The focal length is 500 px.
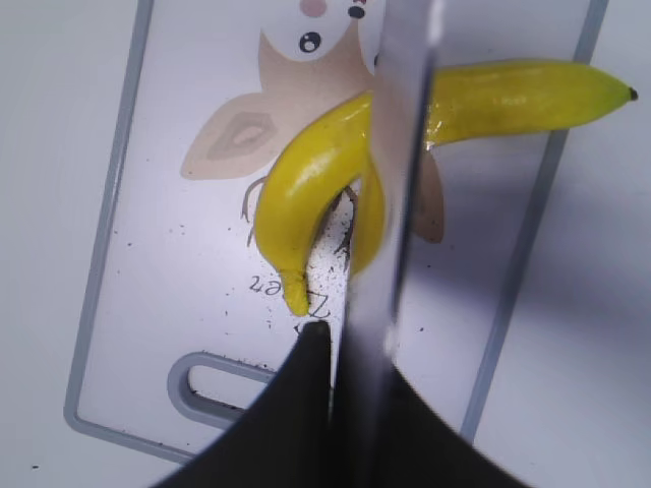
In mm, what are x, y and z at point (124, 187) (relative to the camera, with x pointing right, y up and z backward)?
(-109, 22, -269)

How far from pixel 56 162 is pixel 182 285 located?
0.097m

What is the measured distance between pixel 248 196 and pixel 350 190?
2.12 inches

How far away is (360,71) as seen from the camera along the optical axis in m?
0.248

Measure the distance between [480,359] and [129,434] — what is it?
20.2 cm

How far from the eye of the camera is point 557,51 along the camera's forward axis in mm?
240

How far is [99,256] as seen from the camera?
276mm

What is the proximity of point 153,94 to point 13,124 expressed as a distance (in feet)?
0.274

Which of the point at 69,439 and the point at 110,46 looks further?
the point at 69,439

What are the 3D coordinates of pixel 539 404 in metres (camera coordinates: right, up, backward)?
(0.113, -0.094, -0.269)

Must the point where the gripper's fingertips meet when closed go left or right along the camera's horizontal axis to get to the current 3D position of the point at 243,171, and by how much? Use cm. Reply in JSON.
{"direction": "left", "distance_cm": 4.7}

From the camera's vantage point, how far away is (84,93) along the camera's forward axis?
0.882ft

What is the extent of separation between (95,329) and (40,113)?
0.402ft

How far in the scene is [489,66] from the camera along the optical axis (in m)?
0.213

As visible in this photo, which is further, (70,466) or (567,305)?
(70,466)

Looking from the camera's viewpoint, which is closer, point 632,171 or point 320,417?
point 320,417

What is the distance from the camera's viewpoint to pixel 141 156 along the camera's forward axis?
0.872 ft

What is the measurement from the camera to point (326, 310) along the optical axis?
10.48 inches

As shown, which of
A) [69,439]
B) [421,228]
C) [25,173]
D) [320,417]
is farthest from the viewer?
[69,439]

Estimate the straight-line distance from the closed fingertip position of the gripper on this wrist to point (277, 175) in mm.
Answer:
125

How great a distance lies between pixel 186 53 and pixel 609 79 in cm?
19.6

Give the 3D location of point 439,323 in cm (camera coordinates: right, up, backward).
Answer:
(5.8, -5.0, -26.2)

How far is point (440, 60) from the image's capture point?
0.810 feet

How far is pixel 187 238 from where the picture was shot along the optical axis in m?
0.269

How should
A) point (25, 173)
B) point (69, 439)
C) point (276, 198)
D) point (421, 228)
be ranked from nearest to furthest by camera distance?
point (276, 198), point (421, 228), point (25, 173), point (69, 439)

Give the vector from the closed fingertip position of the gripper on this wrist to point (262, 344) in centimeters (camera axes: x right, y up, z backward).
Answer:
(-3.8, -3.0, -15.3)

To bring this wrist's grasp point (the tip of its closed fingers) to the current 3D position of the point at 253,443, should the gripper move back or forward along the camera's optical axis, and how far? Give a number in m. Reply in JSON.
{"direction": "back", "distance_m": 0.049}
